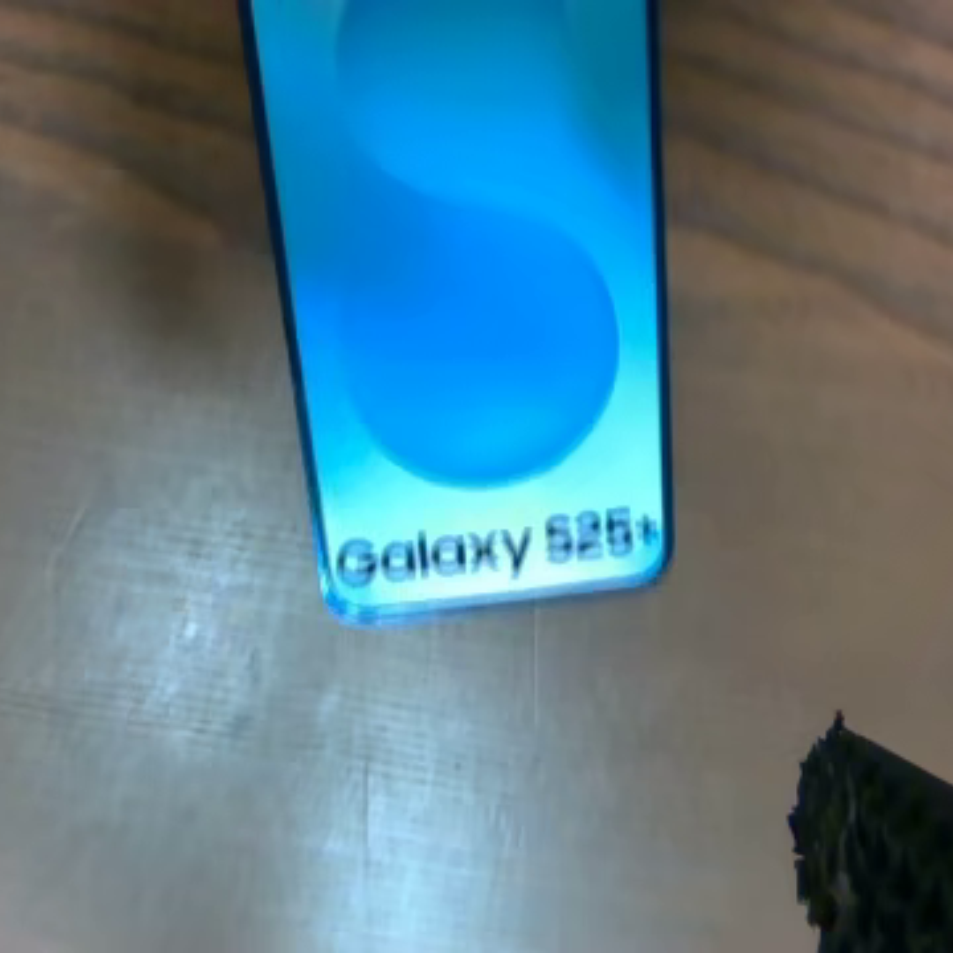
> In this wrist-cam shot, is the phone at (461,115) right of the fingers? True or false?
true
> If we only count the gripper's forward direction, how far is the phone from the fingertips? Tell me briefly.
Still 100 mm.
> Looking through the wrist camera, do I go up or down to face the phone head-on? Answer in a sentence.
The answer is up.
